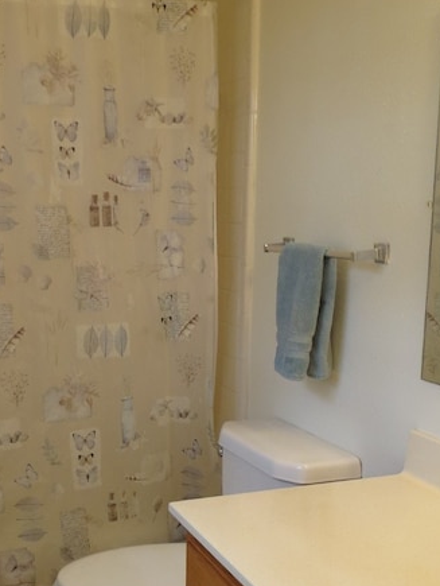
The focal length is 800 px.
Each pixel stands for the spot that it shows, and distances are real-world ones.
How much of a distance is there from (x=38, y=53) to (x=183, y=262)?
27.7 inches

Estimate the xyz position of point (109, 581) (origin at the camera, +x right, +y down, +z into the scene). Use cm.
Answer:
(-28, 73, 196)

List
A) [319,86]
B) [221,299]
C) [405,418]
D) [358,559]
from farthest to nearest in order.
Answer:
[221,299] > [319,86] > [405,418] > [358,559]

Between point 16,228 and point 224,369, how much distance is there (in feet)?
2.65

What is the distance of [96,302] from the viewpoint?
93.9 inches

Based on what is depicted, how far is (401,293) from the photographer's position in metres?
1.79

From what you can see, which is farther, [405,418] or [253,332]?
[253,332]

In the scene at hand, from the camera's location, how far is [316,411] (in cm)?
211

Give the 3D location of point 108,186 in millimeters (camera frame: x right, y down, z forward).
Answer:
(-325, -304, 2384)

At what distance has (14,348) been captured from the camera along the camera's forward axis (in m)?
2.31

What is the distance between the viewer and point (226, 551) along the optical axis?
130cm

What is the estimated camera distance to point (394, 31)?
1.83m

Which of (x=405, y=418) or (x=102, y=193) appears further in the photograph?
(x=102, y=193)

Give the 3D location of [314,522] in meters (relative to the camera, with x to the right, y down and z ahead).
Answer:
(0.17, 0.42, 1.43)

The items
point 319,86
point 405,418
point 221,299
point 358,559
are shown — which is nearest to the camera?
point 358,559

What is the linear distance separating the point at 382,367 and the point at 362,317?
143 mm

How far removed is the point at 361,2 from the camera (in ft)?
6.39

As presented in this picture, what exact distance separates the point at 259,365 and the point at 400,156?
0.87 meters

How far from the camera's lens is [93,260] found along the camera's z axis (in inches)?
93.5

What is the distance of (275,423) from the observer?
7.30ft

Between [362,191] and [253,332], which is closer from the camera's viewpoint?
[362,191]

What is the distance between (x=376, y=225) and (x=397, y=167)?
0.46 ft

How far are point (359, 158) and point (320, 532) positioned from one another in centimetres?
94
